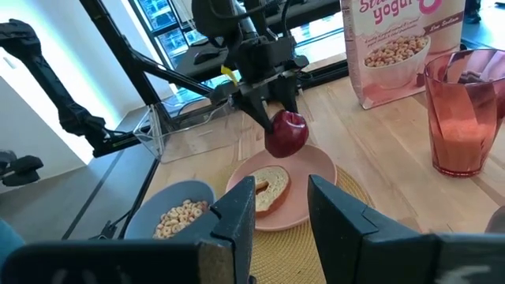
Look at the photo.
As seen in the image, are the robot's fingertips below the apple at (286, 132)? yes
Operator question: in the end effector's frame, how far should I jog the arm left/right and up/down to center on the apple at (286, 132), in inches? right by 1.3 in, then down by 2.9 in
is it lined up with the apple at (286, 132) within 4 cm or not no
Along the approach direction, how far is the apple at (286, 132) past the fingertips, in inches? around 11.6 in
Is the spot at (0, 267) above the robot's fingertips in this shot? no
